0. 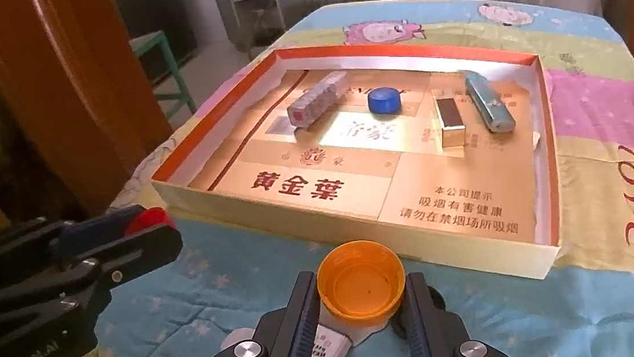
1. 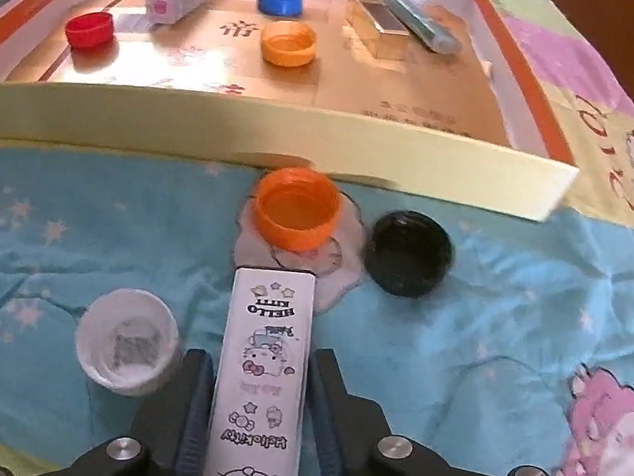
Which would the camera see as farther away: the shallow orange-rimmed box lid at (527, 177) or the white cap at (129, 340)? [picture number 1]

It's the shallow orange-rimmed box lid.

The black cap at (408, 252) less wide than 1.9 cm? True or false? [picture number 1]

False

